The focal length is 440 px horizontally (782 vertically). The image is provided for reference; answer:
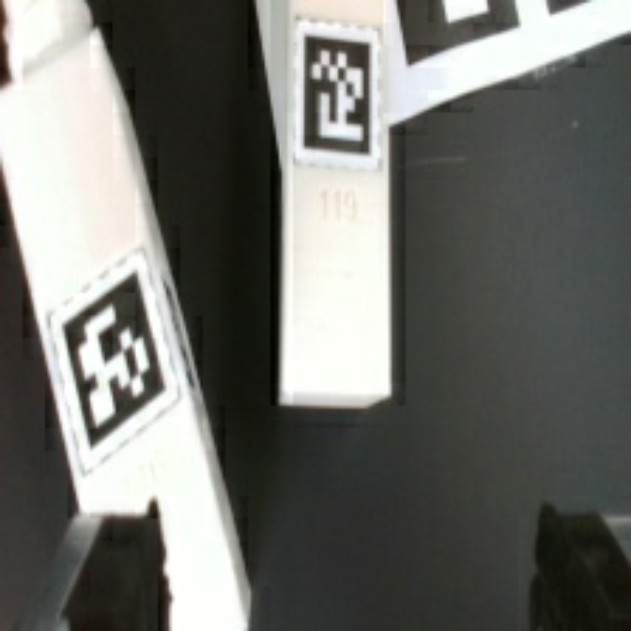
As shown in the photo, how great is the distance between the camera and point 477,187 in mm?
164

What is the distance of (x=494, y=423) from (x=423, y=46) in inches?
3.23

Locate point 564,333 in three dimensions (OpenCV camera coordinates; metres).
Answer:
(0.089, 0.005, 0.163)

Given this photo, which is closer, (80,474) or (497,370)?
(80,474)

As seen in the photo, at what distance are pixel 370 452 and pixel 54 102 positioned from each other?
11.0cm

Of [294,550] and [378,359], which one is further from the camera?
[294,550]

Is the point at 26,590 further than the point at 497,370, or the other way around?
the point at 497,370

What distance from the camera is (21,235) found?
11.7cm

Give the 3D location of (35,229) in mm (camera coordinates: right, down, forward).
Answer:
(-75, -12, 117)

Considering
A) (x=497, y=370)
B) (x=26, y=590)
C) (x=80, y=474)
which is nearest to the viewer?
(x=80, y=474)

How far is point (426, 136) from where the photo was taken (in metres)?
0.16

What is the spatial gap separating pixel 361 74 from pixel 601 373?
4.28 inches

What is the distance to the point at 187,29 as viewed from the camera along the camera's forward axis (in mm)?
159

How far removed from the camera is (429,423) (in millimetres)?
153

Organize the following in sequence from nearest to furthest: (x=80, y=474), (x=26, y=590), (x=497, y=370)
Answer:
(x=80, y=474) → (x=26, y=590) → (x=497, y=370)

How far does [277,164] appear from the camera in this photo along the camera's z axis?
0.16 m

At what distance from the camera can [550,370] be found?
161 millimetres

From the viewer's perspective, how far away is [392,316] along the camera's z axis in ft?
0.51

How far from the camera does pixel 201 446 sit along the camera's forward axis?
0.383 ft

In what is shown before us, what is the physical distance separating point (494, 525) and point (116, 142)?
13.7 centimetres

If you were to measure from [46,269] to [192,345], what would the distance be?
0.04 m

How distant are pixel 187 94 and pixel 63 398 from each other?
0.236 feet

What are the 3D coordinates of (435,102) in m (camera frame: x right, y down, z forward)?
(0.043, -0.043, 0.166)
